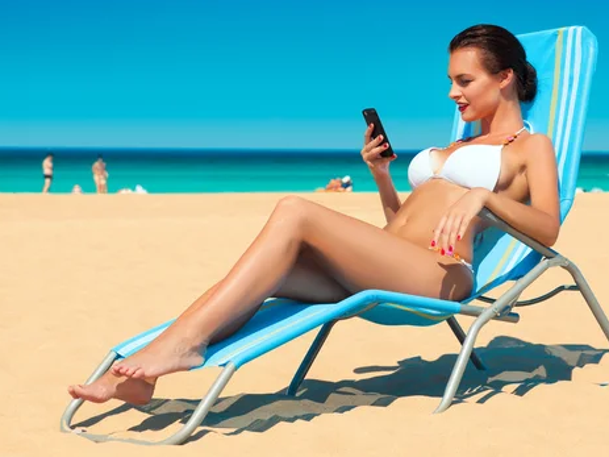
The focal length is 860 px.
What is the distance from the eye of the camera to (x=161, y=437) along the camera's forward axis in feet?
9.16

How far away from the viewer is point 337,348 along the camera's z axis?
4.44 metres

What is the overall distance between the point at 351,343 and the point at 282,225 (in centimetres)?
186

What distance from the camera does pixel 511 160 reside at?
3375mm

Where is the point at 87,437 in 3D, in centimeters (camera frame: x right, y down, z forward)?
(-68, 66, 274)

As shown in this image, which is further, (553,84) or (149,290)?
(149,290)

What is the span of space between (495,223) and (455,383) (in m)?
0.59

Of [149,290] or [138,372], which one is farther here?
[149,290]

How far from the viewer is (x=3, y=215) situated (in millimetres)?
13569

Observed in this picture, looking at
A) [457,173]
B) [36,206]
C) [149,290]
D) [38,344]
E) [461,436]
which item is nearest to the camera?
[461,436]

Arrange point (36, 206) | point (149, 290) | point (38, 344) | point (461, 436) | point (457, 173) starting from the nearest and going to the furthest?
point (461, 436), point (457, 173), point (38, 344), point (149, 290), point (36, 206)

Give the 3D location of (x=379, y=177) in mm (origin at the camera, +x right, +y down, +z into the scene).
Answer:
(310, -212, 3561)

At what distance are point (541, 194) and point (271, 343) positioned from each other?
122 centimetres

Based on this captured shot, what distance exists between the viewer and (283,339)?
8.74 feet

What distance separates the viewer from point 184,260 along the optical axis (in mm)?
7561

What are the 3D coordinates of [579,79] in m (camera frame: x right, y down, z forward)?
(1.24, -0.67, 3.85)

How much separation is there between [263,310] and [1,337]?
1947 millimetres

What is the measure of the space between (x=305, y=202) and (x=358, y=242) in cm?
24

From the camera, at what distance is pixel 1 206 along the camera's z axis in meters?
15.5

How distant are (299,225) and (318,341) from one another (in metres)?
0.79

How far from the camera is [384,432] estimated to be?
2677mm

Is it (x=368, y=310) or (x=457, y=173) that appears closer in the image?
(x=368, y=310)

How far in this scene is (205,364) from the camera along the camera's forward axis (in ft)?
8.88
